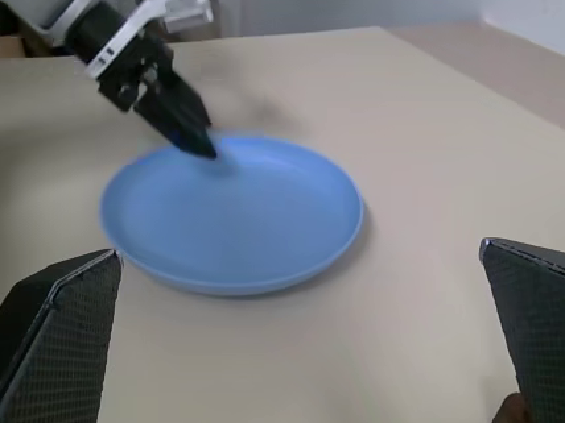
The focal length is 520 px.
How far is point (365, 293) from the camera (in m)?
0.32
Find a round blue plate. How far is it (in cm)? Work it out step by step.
Location: (247, 222)
Edges: (100, 216), (362, 216)
Size in the image = 362 - 100 = 262 px
Real size: about 17.8 cm
Distance from the camera = focal length * real size / size in the image = 520 * 17.8 / 262 = 35.3 cm
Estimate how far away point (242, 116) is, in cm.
51.8
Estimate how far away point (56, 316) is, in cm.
7.0
